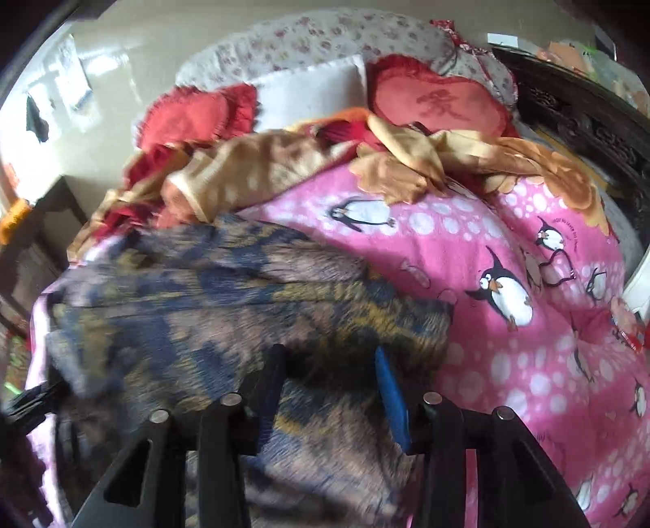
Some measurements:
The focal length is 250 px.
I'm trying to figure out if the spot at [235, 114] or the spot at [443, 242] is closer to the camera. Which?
spot at [443, 242]

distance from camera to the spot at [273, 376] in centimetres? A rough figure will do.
9

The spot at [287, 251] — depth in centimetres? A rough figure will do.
15

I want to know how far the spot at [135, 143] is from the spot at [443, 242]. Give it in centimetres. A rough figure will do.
97

